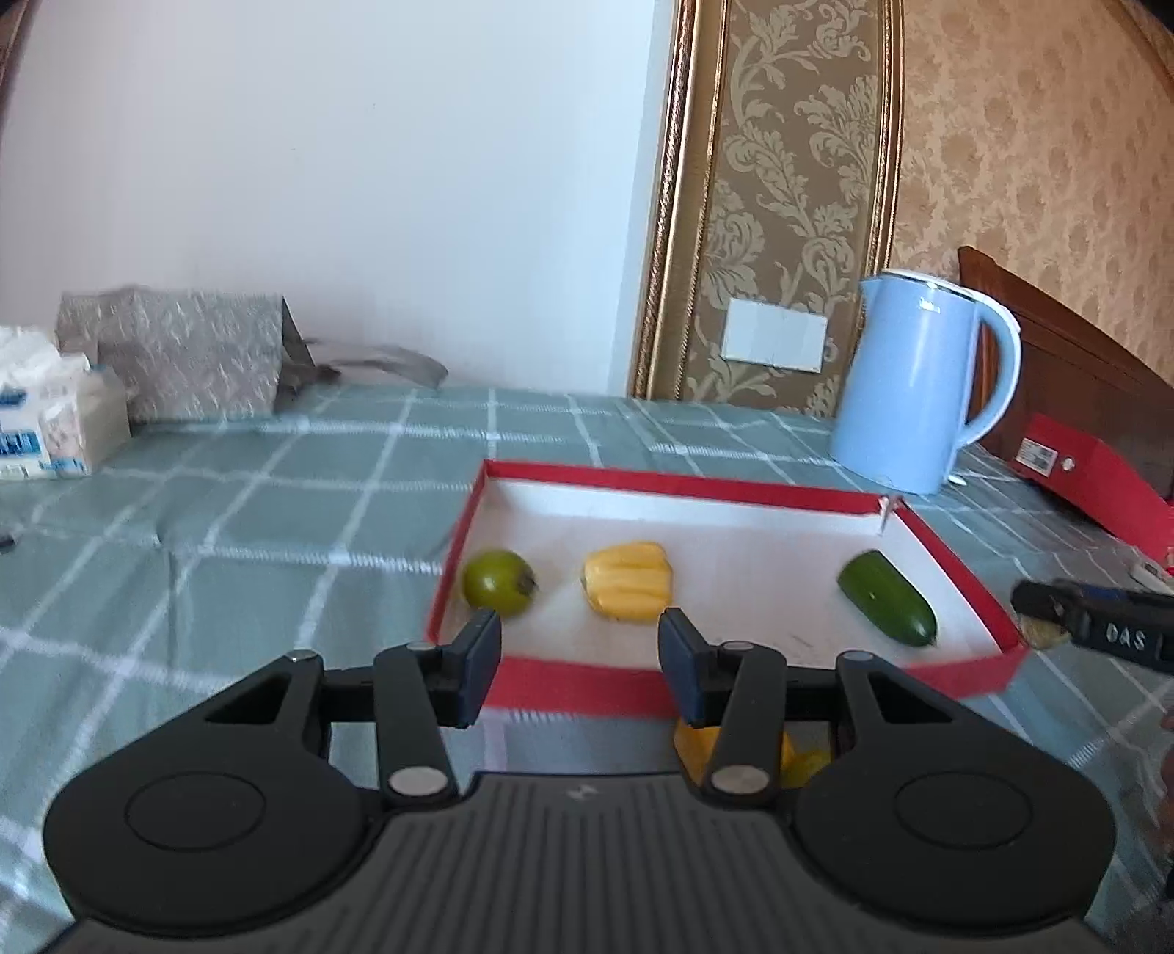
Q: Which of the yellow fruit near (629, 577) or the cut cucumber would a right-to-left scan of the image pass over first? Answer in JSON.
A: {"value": "the cut cucumber"}
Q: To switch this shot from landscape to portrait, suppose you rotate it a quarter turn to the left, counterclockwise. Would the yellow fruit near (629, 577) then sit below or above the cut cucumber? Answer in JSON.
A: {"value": "below"}
